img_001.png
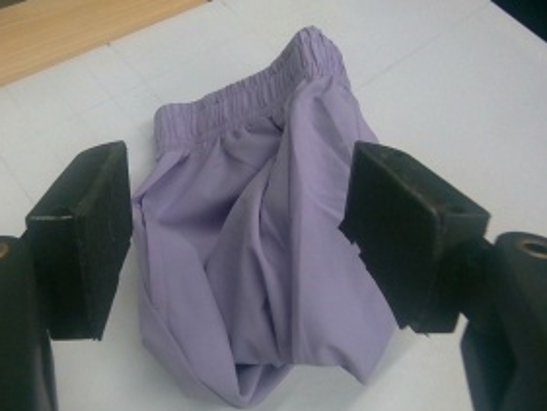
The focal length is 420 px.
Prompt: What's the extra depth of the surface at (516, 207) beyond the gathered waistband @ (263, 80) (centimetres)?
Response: In this image, the surface at (516, 207) is behind the gathered waistband @ (263, 80) by roughly 10.6 cm.

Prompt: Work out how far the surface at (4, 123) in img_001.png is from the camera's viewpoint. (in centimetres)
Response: The surface at (4, 123) in img_001.png is at a depth of 27.0 cm.

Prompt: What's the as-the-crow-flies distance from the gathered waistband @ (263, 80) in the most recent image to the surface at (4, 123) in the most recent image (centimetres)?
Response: The 3D distance between the gathered waistband @ (263, 80) in the most recent image and the surface at (4, 123) in the most recent image comes to 18.0 cm.

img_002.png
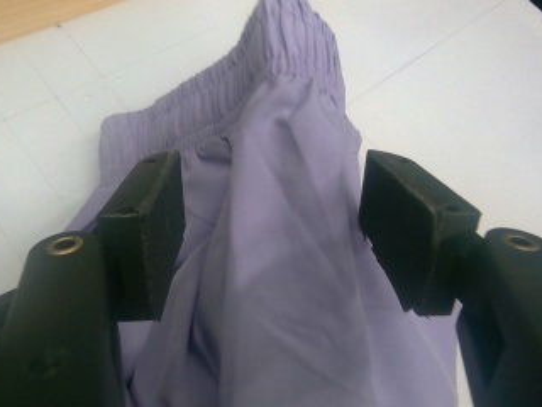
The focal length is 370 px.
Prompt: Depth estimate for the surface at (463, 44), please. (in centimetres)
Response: In this image, the depth of the surface at (463, 44) is roughly 33.0 cm.

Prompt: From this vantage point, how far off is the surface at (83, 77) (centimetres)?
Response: Looking through the camera, the surface at (83, 77) is about 21.7 cm away.

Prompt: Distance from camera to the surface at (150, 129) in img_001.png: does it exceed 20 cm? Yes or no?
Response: yes

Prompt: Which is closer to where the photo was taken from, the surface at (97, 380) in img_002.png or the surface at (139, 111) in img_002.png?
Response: Of the two, the surface at (97, 380) in img_002.png and the surface at (139, 111) in img_002.png, the one nearest the camera is the surface at (97, 380) in img_002.png.

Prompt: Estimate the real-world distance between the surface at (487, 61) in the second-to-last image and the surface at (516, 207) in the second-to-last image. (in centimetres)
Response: The vector from the surface at (487, 61) in the second-to-last image to the surface at (516, 207) in the second-to-last image has a length of 17.1 cm.

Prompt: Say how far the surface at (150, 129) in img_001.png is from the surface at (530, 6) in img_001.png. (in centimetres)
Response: The direct distance between the surface at (150, 129) in img_001.png and the surface at (530, 6) in img_001.png works out to 52.8 cm.

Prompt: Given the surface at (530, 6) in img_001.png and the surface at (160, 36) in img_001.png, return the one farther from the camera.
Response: Of the surface at (530, 6) in img_001.png and the surface at (160, 36) in img_001.png, the more remote from the camera is the surface at (530, 6) in img_001.png.

